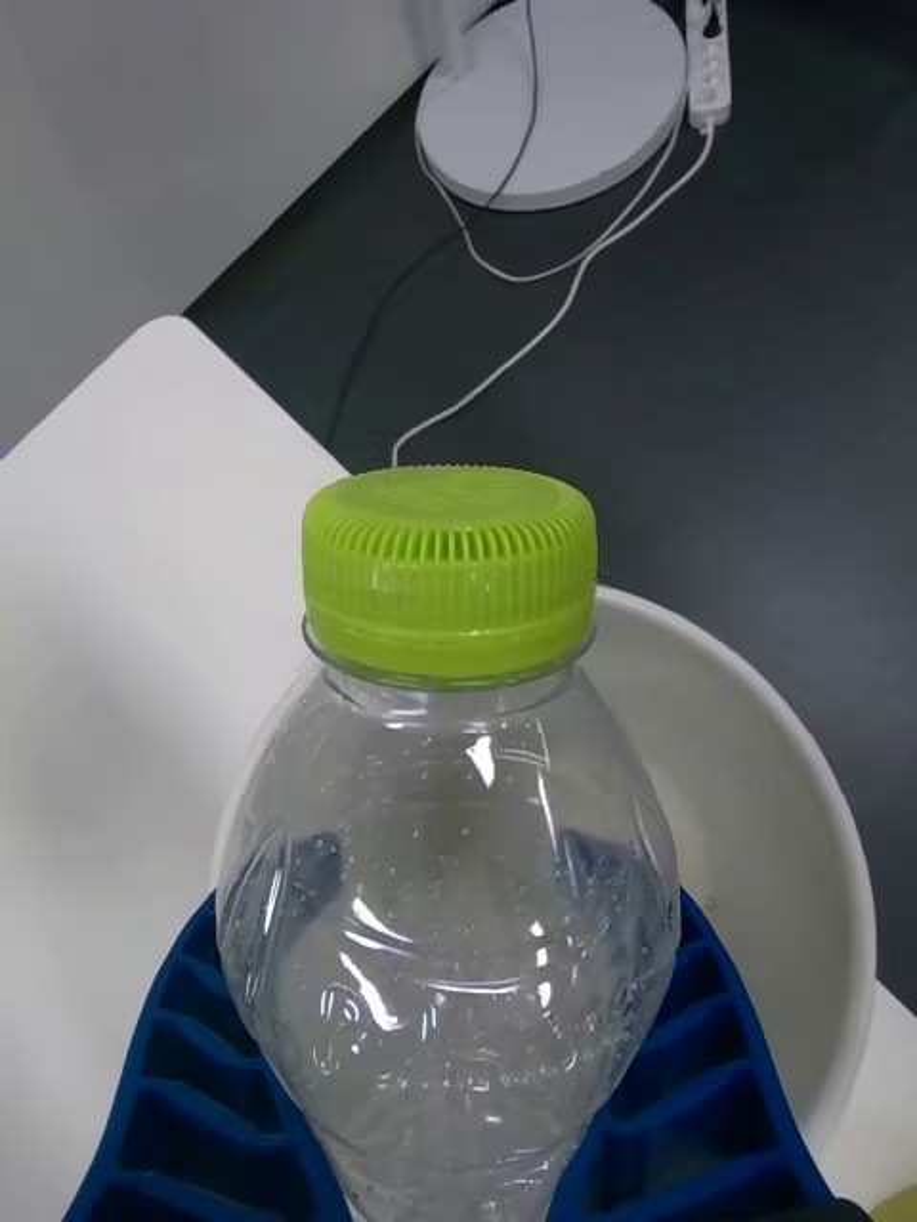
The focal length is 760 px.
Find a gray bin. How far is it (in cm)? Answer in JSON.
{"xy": [812, 919], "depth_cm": 23.4}
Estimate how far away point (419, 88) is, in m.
1.730
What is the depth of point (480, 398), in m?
1.414
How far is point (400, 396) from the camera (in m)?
1.458
